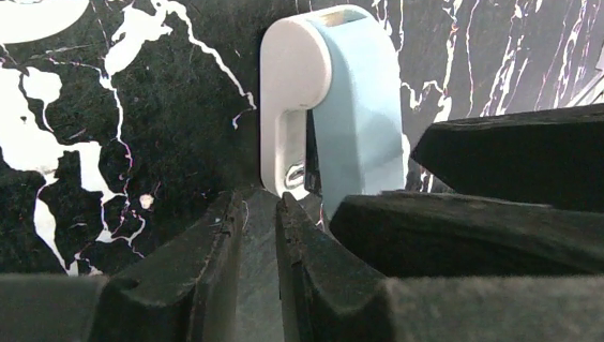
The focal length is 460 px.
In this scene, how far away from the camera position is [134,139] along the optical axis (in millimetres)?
114

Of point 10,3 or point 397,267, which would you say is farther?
point 397,267

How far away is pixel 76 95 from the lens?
9.8 cm

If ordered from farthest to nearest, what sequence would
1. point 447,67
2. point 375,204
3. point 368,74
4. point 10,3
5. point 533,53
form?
point 533,53 > point 447,67 > point 368,74 > point 375,204 > point 10,3

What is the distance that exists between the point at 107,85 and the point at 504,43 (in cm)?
24.9

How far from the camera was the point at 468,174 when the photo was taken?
0.133 meters

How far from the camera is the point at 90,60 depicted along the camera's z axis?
0.098 m

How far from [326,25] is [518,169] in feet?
0.204

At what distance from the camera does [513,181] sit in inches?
4.95

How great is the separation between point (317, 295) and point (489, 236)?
33 mm

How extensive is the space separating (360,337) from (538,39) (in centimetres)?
33.8

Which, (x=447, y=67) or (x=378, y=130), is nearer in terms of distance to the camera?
(x=378, y=130)

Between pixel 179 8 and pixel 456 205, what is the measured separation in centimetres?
7.7

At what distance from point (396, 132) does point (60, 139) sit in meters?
0.090

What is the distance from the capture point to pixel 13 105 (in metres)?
0.089

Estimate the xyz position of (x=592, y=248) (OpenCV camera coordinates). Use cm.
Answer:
(4.2, 1.1, 7.1)

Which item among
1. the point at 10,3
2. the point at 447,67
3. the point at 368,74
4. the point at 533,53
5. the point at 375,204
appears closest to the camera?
the point at 10,3

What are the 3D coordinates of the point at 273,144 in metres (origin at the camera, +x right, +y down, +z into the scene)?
(-0.009, -0.008, 0.143)

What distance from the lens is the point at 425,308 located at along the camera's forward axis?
0.034 metres

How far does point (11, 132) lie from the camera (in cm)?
9.1

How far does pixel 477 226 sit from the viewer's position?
8.4 cm

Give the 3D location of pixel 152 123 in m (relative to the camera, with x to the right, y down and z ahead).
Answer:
(-0.039, -0.012, 0.116)
